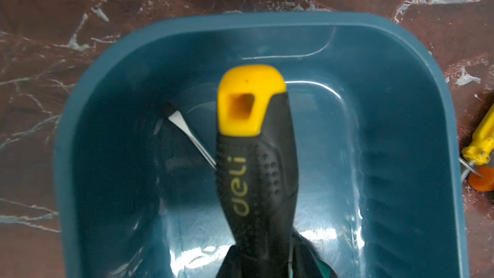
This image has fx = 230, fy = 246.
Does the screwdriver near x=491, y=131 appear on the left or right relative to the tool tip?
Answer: right
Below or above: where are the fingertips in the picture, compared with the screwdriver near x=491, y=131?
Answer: below
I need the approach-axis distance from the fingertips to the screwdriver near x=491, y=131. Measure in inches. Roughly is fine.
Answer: 4
